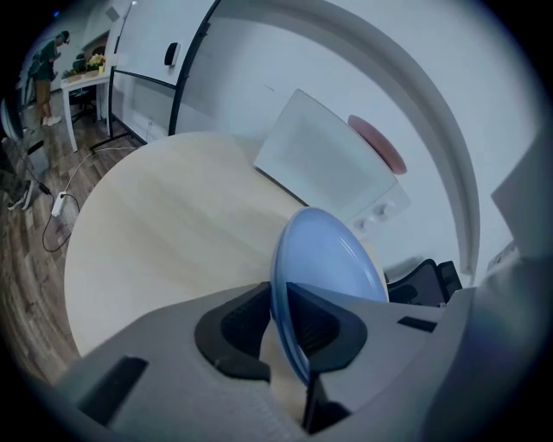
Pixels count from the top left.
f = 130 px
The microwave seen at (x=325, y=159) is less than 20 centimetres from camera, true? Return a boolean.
False

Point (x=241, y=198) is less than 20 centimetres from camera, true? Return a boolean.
False

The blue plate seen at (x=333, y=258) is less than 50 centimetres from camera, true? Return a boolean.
True

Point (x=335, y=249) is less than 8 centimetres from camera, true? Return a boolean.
False

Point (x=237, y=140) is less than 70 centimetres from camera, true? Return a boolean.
True

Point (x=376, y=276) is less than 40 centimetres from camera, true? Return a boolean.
True

